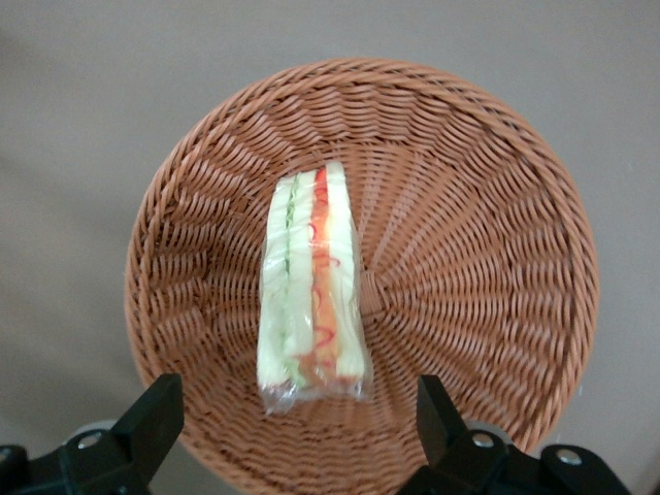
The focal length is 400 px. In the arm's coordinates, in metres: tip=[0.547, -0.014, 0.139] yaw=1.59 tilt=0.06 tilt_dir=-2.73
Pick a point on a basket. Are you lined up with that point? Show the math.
Basket: at (480, 277)
Spot straight below the gripper: (305, 368)
Gap right in the image: about 0.114 m
Gap up in the image: about 0.020 m
Image right, in the arm's axes = (cos(yaw), sin(yaw)) = (cos(1.59), sin(1.59)) = (-0.019, 1.000)
Image up, in the arm's axes = (-sin(yaw), cos(yaw)) = (-1.000, -0.019)
Move = gap right * image right + gap up * image up = 0.114 * (-0.019, 1.000) + 0.020 * (-1.000, -0.019) = (-0.022, 0.114) m
New position = tip + move = (0.547, -0.014) + (-0.022, 0.114) = (0.525, 0.100) m
Length of the move = sqrt((-0.022)^2 + 0.114^2) = 0.116 m
Lined up (within 0.02 m)? 0.116 >= 0.02, so no
